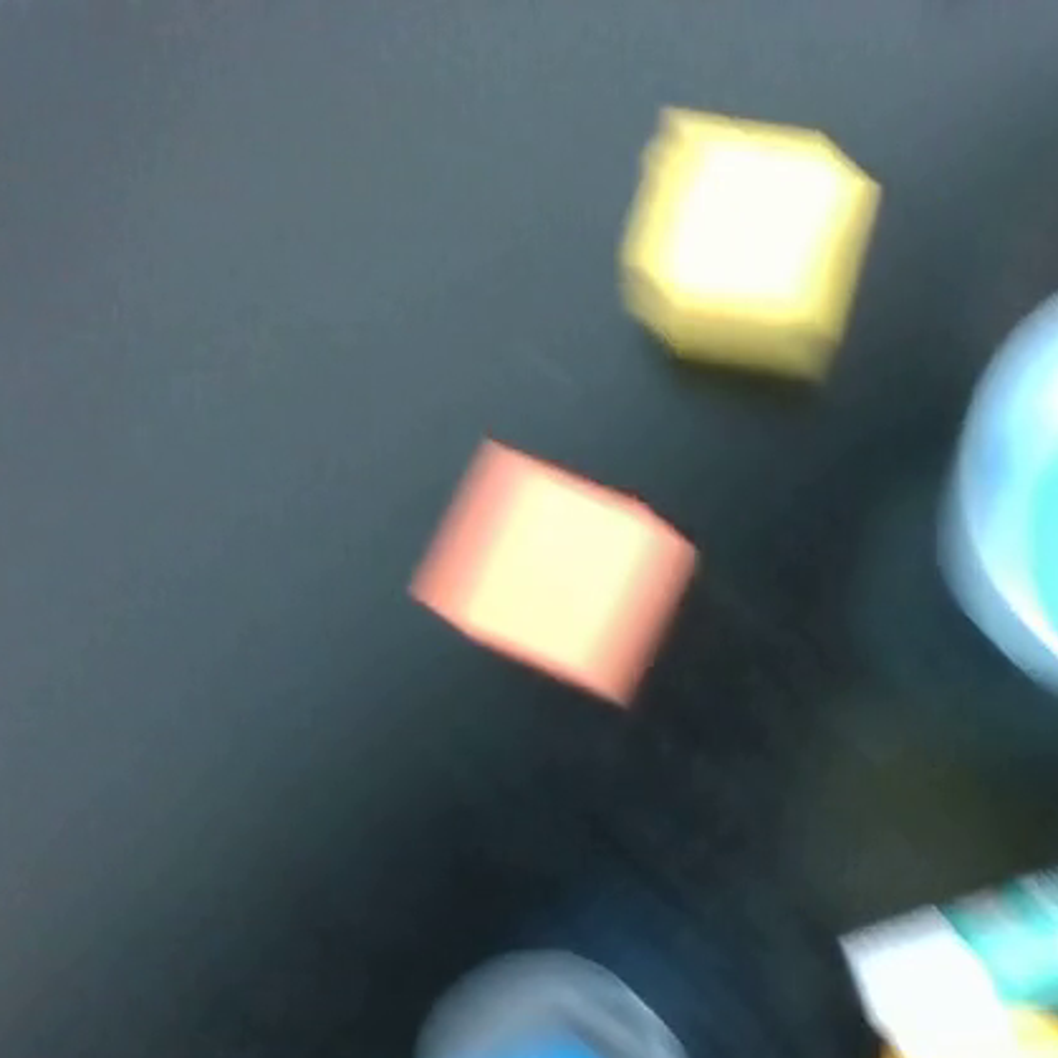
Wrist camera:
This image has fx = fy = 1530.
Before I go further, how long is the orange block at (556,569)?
0.056 meters

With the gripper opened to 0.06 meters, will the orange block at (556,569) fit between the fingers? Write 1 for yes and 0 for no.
1

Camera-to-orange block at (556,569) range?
0.298 meters

